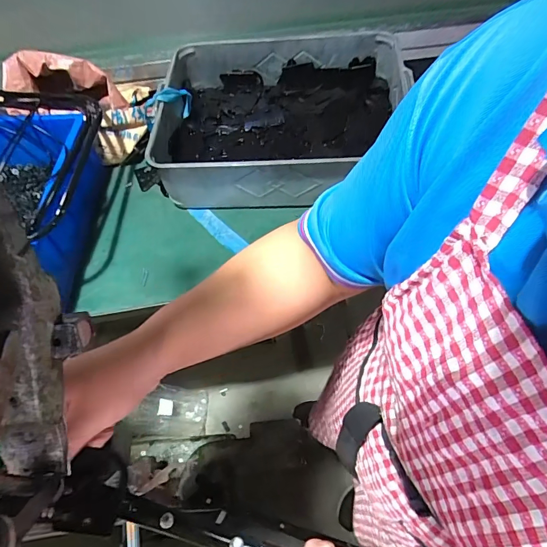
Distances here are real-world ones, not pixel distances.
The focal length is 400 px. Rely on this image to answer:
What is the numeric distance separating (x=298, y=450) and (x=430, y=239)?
944mm

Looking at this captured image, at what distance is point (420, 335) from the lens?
0.28 m

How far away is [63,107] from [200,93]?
0.29 m

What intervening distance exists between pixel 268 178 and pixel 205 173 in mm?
113

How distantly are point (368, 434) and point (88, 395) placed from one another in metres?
0.28

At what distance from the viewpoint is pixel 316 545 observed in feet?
1.12

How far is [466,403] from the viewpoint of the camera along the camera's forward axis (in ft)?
0.79

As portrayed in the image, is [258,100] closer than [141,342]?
No

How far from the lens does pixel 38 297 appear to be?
8.44 inches

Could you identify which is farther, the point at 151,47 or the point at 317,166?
the point at 151,47

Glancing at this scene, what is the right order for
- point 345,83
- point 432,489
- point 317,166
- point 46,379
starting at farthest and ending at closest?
point 345,83 → point 317,166 → point 432,489 → point 46,379

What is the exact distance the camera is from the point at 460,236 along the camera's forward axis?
0.24 m

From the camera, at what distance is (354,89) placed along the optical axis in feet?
2.94

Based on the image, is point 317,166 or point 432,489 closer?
point 432,489

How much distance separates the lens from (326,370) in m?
1.28

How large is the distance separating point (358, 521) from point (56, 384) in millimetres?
643

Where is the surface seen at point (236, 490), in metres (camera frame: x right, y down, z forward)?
(-0.092, 0.531, 0.983)

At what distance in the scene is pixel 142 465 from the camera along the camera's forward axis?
388mm

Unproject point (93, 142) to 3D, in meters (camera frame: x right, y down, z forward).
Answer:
(-0.368, -0.267, 0.820)

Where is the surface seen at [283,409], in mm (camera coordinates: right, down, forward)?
(32, 425, 1248)

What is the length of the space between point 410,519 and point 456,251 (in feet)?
0.95

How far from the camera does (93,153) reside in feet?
2.75

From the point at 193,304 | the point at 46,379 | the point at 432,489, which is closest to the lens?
the point at 46,379
